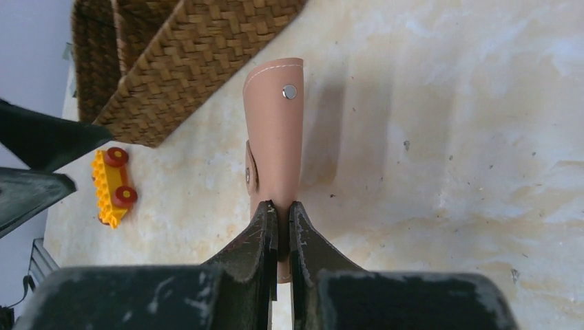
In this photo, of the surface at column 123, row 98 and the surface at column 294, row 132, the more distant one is the surface at column 123, row 98.
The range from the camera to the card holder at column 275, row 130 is 137 millimetres.
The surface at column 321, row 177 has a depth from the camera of 214 millimetres.
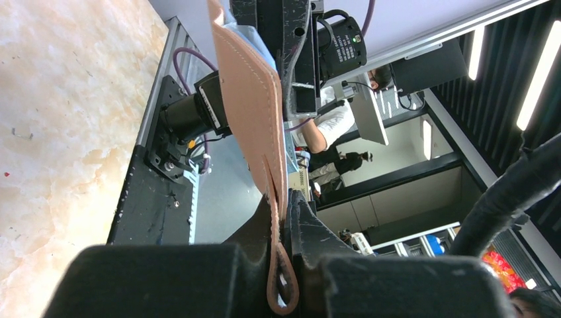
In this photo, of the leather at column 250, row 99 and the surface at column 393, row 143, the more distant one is the surface at column 393, row 143.
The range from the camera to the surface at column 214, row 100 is 388 millimetres.
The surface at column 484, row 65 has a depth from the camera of 3352 millimetres.
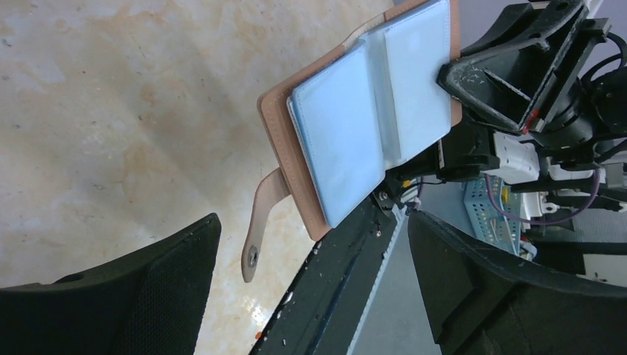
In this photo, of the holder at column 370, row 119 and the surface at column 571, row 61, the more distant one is the surface at column 571, row 61.
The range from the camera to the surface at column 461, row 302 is 96 millimetres.
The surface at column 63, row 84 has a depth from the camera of 188 millimetres.
